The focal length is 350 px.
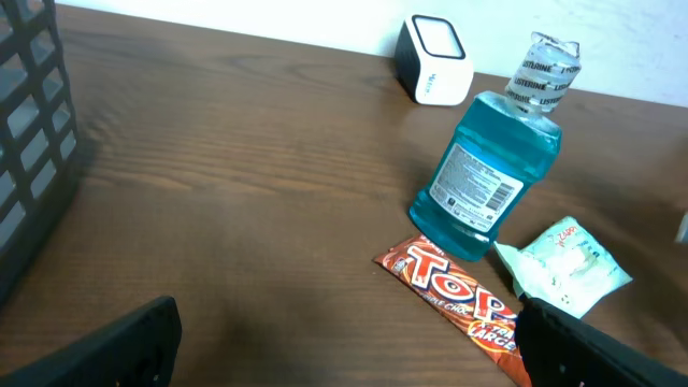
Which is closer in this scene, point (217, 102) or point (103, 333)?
point (103, 333)

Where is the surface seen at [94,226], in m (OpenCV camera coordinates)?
(-0.183, 0.023, 0.251)

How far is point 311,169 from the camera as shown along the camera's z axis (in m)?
0.349

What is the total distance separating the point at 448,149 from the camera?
0.910 ft

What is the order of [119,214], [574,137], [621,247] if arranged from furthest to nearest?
1. [574,137]
2. [621,247]
3. [119,214]

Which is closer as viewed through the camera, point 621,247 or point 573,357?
point 573,357

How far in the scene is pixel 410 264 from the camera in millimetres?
271

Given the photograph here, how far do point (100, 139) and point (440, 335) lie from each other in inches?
13.15

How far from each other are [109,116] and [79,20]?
23.0 centimetres

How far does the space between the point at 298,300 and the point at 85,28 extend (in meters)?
0.467

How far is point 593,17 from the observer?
23.88 inches

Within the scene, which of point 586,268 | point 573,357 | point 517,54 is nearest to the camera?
point 573,357

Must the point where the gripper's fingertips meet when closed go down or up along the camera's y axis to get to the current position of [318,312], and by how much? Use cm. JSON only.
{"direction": "down", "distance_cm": 4.8}

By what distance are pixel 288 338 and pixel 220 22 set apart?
494 mm

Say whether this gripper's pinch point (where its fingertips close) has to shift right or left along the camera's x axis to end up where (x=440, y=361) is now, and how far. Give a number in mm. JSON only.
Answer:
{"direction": "right", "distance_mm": 65}

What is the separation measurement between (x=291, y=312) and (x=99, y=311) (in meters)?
0.117

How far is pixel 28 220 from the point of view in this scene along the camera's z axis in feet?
0.658

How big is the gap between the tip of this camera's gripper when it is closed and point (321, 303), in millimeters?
160

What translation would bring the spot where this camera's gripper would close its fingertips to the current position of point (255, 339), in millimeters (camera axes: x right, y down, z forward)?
(-57, 58, 125)

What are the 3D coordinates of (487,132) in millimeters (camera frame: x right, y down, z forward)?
(98, -43, 243)

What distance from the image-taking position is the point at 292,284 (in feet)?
0.833

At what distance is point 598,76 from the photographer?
2.281 feet

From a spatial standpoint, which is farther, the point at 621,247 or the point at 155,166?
the point at 621,247

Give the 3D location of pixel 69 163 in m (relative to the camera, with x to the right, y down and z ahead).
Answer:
(-0.198, -0.022, 0.247)

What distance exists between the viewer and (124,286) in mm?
225

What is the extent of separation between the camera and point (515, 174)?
0.244m

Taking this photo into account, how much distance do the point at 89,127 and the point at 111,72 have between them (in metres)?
0.106
